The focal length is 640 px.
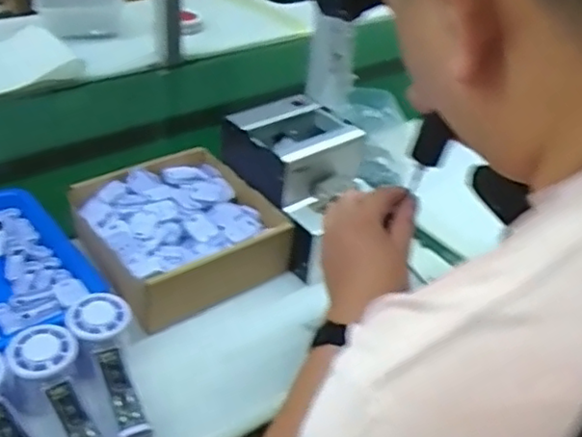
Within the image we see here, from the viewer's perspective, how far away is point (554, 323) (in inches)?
9.50

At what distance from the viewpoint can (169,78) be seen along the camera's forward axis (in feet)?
4.04

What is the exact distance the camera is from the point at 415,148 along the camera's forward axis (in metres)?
0.60

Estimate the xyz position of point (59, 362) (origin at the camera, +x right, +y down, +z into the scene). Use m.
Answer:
(-0.202, 0.125, 0.565)

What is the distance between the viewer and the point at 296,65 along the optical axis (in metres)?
1.30

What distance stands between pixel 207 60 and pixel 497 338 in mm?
1119

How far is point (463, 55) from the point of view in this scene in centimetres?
31.0

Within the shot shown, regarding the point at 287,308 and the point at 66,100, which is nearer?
the point at 287,308

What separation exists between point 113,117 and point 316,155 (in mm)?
606

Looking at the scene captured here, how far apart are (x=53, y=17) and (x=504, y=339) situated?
1273mm

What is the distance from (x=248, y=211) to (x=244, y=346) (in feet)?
0.56

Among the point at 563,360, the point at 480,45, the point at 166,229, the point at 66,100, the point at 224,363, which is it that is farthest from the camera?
the point at 66,100

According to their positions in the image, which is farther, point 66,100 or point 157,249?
point 66,100

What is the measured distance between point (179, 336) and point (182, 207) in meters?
0.17

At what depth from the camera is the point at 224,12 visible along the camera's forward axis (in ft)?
4.66

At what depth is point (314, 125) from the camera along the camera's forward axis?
2.700ft

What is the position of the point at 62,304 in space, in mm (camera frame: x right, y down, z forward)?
(-243, 91, 685)

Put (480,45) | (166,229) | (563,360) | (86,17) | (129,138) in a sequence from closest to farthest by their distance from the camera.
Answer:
1. (563,360)
2. (480,45)
3. (166,229)
4. (129,138)
5. (86,17)

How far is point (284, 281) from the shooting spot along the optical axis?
0.75 meters

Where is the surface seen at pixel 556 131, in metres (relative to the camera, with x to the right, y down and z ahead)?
(0.127, -0.042, 0.308)

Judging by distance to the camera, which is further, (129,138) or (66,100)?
(66,100)

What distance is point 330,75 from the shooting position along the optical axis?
85.6cm

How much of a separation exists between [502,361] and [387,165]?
663 millimetres
